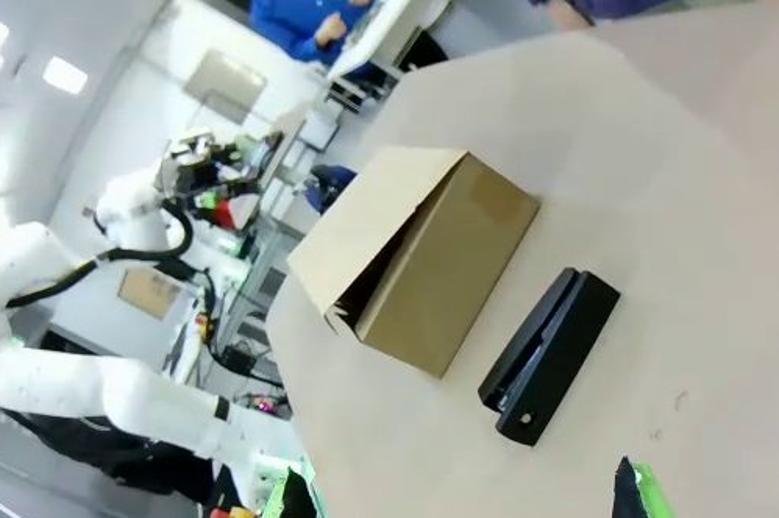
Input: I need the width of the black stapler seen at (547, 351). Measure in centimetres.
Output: 5.1 centimetres.
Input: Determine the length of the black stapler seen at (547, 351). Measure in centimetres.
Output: 11.9 centimetres.
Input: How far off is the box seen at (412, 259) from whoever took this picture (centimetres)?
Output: 46.8 centimetres.
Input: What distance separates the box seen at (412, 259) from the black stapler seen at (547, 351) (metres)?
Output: 0.157 metres.
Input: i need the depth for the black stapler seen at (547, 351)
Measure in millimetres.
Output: 363 millimetres.
